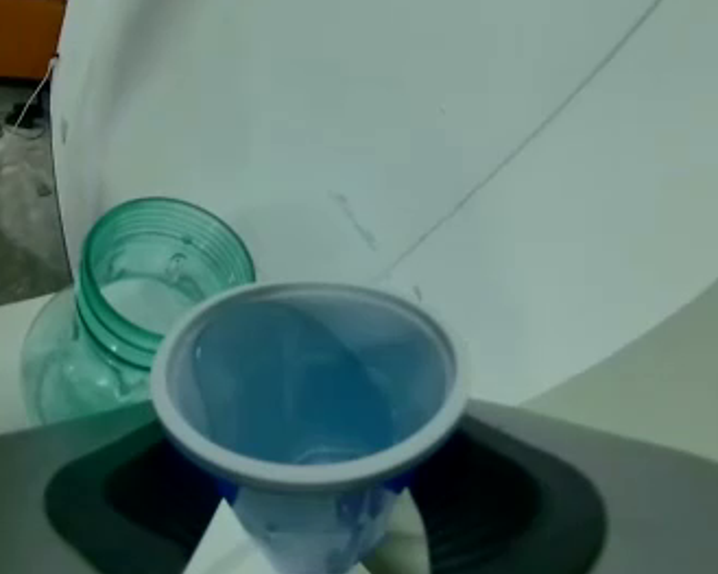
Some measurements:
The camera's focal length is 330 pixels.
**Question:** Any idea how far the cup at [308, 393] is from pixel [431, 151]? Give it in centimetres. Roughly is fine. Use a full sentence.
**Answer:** A straight line from the cup at [308, 393] to pixel [431, 151] would be 12 cm long.

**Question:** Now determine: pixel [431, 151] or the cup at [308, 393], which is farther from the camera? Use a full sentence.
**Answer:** Comparing how far pixel [431, 151] and the cup at [308, 393] are from the camera, the farther is pixel [431, 151].

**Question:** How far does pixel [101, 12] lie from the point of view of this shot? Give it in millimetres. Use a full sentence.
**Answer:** Measured from the camera, pixel [101, 12] is 426 mm away.

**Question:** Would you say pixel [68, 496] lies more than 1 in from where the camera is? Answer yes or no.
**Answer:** Yes

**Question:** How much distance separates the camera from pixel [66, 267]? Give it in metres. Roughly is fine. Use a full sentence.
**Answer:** In this image, the depth of pixel [66, 267] is roughly 0.87 m.

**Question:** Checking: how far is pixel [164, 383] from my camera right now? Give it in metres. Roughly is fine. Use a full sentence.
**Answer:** Along the camera's viewing axis, pixel [164, 383] is 0.06 m out.

